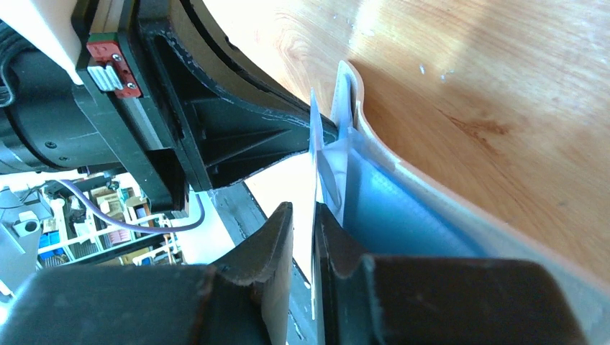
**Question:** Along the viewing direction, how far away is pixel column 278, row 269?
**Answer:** It's about 7.9 centimeters away.

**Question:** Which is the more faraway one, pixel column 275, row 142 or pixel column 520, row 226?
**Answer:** Pixel column 275, row 142.

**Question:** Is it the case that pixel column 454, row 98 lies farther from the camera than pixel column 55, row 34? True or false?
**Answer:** true

